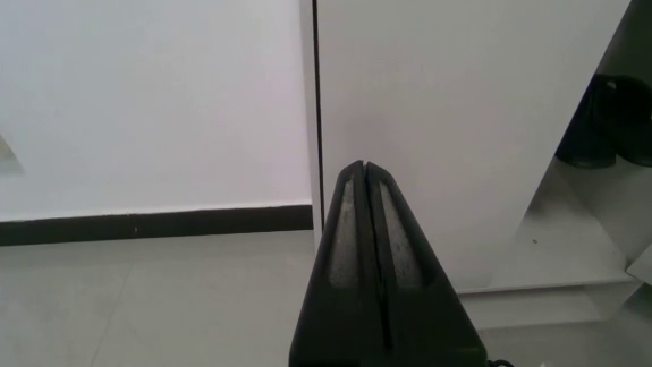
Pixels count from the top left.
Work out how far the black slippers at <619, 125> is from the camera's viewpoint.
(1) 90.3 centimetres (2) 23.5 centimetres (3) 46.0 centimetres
3
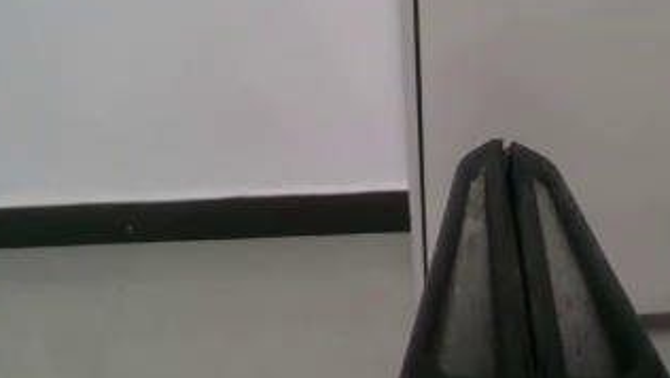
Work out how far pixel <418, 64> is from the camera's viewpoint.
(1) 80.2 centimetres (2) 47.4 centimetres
2
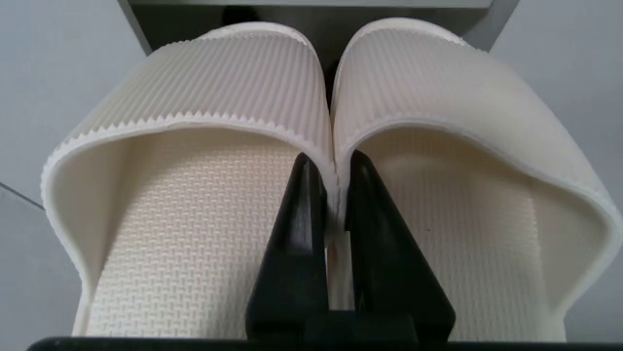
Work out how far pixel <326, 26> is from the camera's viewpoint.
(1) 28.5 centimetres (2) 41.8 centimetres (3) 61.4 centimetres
1
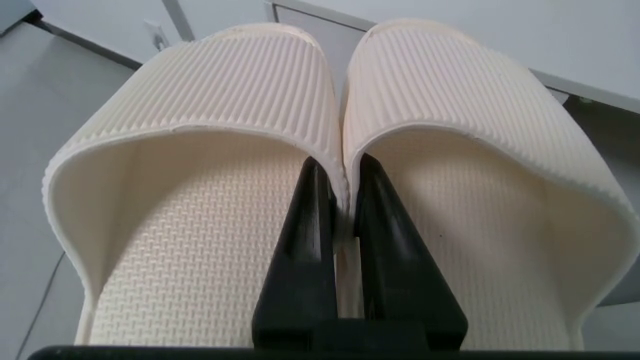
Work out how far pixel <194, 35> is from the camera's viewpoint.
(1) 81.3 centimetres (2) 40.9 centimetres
1
